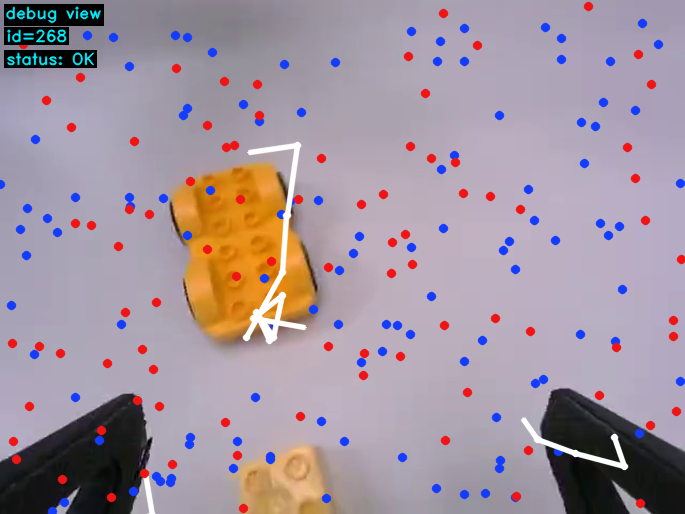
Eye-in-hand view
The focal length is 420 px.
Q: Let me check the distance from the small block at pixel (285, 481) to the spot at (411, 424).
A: About 0.061 m
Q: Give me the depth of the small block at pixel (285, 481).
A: About 0.159 m
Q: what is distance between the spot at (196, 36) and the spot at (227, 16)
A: About 0.034 m
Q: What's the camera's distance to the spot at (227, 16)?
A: About 0.344 m
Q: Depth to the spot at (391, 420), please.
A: About 0.189 m
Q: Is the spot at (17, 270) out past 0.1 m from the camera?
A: Yes
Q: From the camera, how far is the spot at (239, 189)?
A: About 0.221 m
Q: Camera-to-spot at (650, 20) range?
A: About 0.336 m
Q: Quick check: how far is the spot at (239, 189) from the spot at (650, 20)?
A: About 0.359 m
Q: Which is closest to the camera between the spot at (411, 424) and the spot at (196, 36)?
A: The spot at (411, 424)
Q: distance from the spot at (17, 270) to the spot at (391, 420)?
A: About 0.216 m
